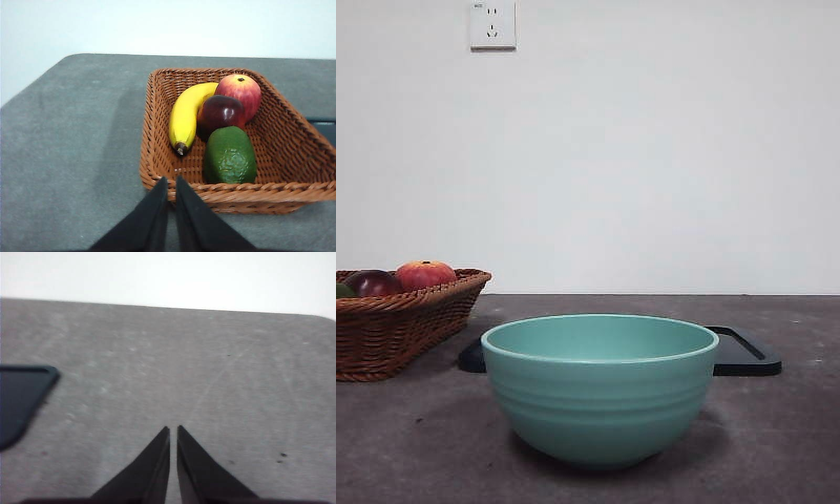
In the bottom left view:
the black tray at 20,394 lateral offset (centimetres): left: 20
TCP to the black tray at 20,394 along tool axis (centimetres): 19
